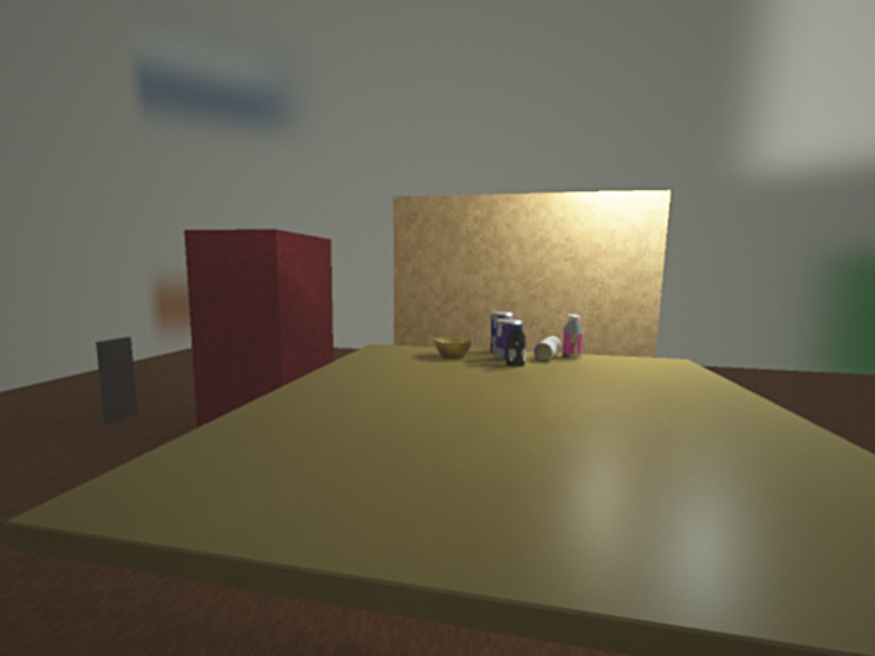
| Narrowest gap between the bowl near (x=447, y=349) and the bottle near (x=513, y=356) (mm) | 109 millimeters |
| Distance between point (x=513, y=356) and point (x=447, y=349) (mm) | 182 millimeters |
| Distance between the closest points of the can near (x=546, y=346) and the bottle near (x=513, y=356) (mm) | 59 millimeters |
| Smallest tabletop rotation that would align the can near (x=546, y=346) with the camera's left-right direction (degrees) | 63° |
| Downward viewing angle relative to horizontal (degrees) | 8° |
